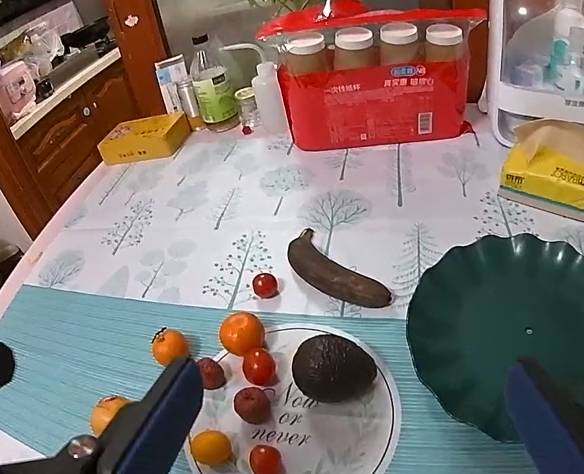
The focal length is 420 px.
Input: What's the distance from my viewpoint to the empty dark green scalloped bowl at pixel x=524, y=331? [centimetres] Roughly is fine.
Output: 34 cm
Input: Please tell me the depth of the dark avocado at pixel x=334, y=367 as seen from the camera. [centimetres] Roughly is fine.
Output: 31 cm
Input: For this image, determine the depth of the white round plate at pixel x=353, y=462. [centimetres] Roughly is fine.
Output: 30 cm
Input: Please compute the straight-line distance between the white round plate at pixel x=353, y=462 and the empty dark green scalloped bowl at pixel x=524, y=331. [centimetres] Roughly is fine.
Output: 20 cm
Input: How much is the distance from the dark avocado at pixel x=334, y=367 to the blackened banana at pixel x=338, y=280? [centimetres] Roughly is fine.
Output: 11 cm
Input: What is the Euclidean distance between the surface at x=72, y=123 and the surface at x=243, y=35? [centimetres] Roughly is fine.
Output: 112 cm
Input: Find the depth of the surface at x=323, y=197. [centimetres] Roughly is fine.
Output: 56 cm
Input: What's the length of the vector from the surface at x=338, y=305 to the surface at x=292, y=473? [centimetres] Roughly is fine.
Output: 18 cm
